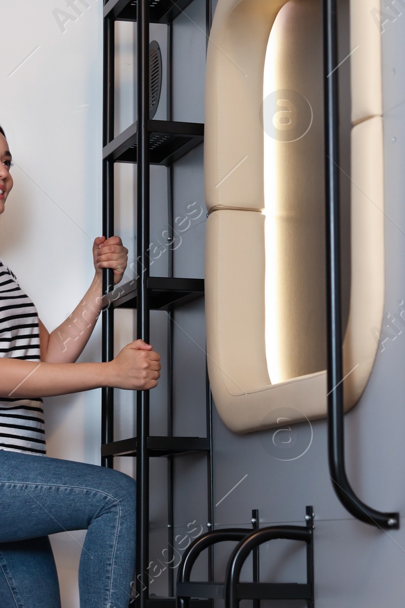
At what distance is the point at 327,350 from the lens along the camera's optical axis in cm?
193

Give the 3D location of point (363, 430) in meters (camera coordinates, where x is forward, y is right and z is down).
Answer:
(2.06, 0.25, 0.20)

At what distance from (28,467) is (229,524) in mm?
445

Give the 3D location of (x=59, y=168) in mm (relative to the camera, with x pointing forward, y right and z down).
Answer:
(3272, -366, -346)

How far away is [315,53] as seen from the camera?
2.68m

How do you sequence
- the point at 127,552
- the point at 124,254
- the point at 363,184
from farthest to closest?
1. the point at 124,254
2. the point at 127,552
3. the point at 363,184

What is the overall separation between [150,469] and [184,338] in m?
0.42

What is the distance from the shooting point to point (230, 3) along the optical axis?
2.67 metres

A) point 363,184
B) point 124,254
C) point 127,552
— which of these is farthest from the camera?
point 124,254

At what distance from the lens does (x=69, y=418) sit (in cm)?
319

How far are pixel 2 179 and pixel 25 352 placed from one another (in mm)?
391

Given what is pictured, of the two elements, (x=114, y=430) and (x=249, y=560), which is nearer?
(x=249, y=560)

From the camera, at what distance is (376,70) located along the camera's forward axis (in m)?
2.03

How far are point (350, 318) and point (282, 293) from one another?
0.63 metres

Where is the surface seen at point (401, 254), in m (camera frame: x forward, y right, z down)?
(1.95, 0.30, -0.07)

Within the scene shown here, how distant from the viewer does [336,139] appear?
190cm

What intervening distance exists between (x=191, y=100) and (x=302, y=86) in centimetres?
43

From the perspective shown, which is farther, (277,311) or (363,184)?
(277,311)

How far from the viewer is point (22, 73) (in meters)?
3.26

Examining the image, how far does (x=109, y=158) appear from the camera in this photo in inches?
124

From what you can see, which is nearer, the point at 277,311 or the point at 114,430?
the point at 277,311

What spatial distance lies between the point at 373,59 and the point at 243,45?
2.37 feet

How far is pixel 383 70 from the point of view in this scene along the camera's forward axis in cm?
203
